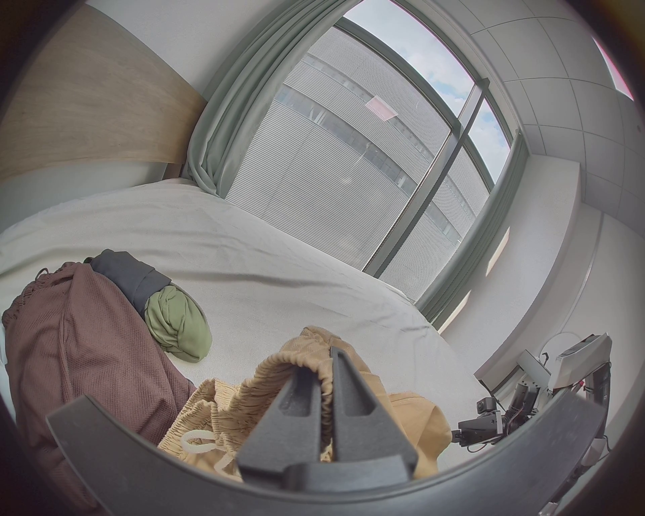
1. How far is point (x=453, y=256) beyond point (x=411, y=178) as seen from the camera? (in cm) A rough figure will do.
22
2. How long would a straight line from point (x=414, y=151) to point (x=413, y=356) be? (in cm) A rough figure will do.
149
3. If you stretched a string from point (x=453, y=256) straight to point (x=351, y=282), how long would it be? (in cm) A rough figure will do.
134
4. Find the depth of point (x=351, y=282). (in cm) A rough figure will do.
97
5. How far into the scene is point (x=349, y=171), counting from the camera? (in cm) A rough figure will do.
119
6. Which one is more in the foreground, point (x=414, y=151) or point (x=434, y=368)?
point (x=434, y=368)
